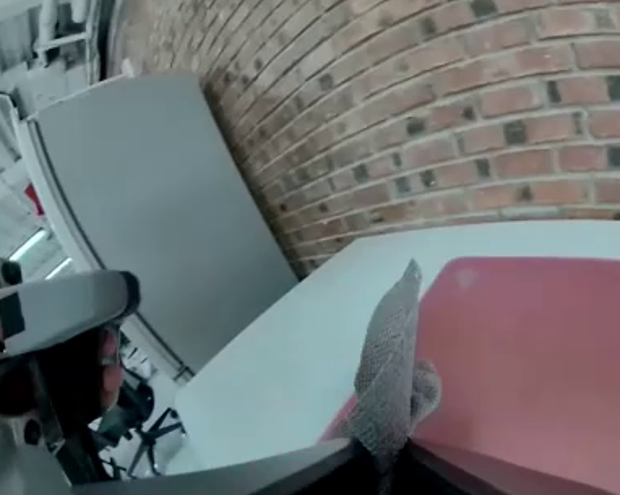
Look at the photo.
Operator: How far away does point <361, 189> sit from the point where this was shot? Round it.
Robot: The depth is 0.64 m.
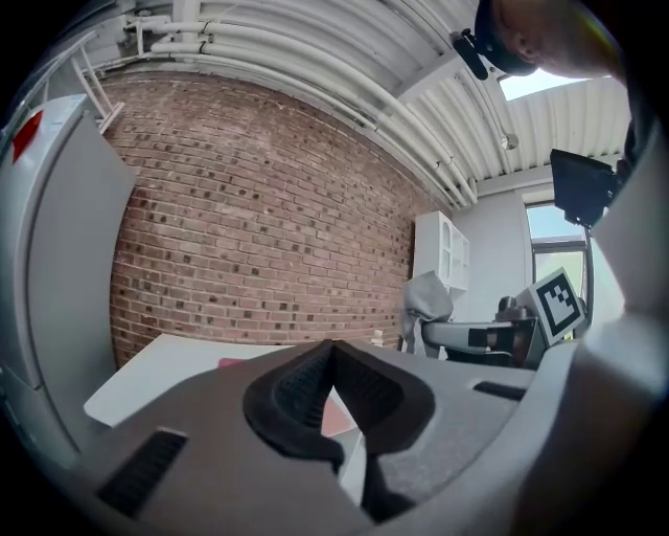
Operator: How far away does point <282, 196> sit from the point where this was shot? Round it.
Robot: The depth is 0.88 m.
